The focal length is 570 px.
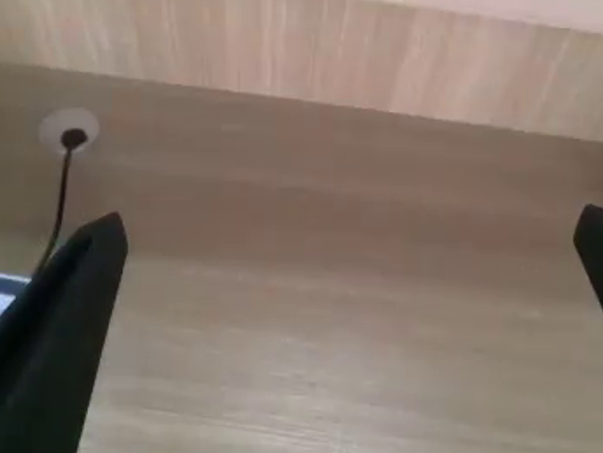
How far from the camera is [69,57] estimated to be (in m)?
0.597

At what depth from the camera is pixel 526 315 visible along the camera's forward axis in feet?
1.693

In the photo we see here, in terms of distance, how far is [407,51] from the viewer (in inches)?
21.54

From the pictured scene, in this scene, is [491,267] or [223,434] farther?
[491,267]

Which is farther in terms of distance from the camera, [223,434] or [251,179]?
[251,179]

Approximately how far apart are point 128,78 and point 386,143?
27.8 cm

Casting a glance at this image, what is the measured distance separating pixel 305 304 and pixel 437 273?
0.128 m

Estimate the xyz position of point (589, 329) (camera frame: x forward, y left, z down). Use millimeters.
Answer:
(515, -261, 93)

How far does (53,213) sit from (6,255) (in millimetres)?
55

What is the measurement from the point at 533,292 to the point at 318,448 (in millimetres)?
250

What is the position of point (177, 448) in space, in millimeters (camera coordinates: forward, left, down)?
(422, 93, 167)

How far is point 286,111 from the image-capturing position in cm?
60.7

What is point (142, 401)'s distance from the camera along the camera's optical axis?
0.438 metres

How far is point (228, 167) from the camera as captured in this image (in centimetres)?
56.9

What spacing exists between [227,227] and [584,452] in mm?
358

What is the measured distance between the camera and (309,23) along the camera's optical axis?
53.4cm

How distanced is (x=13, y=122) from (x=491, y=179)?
18.91 inches

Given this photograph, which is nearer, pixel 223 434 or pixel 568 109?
pixel 223 434

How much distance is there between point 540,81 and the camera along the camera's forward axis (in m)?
0.552

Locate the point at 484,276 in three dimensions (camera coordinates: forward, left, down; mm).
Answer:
(533, -170, 47)

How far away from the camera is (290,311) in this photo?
493 millimetres
